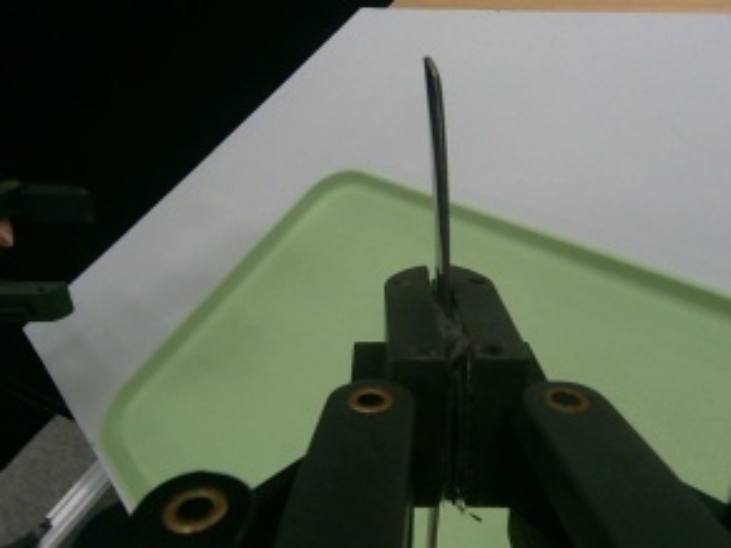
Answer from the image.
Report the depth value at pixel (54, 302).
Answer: I'd say 29.6 cm.
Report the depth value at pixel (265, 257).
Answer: I'd say 42.6 cm.
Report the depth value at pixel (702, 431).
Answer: I'd say 22.1 cm.
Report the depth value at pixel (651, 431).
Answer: I'd say 23.1 cm.
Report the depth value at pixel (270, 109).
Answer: I'd say 57.7 cm.
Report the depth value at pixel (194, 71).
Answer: I'd say 97.4 cm.
